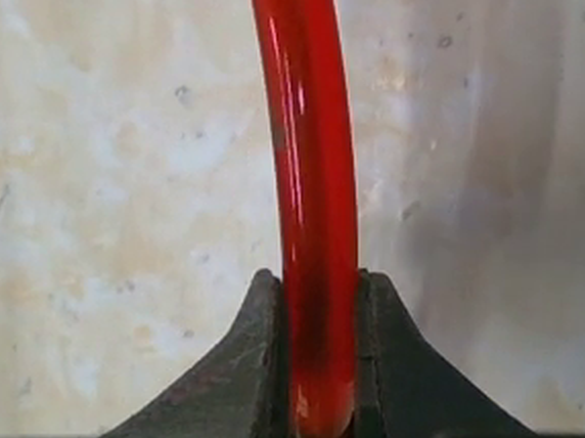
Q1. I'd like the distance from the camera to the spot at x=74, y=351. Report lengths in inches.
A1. 9.2 inches

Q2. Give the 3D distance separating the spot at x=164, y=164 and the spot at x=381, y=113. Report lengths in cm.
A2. 6.3 centimetres

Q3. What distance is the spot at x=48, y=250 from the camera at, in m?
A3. 0.232 metres

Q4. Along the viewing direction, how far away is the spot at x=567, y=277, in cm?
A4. 14.1 centimetres

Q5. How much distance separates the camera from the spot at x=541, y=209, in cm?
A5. 14.2 centimetres

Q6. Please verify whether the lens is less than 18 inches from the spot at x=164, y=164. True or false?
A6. true

